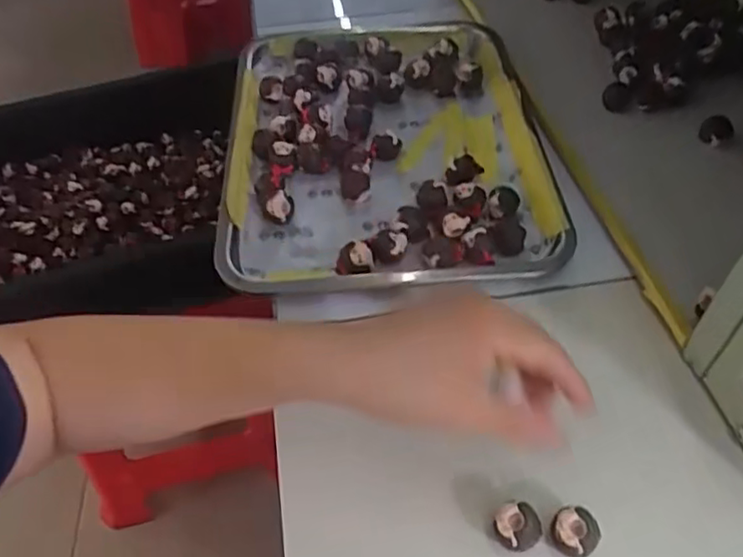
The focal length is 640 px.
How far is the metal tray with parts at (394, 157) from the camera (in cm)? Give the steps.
Endpoints: (215, 235), (576, 233)
Real size ~ 31.7 cm
Size in the image = sqrt((576 - 215)**2 + (235 - 233)**2) = 361 px
Depth = focal length * real size / size in the image = 640 * 31.7 / 361 = 56.2 cm
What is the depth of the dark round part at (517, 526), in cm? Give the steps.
Endpoints: (517, 501), (517, 551)
Real size ~ 2.7 cm
Size in the image = 551 - 501 = 50 px
Depth = focal length * real size / size in the image = 640 * 2.7 / 50 = 34.6 cm
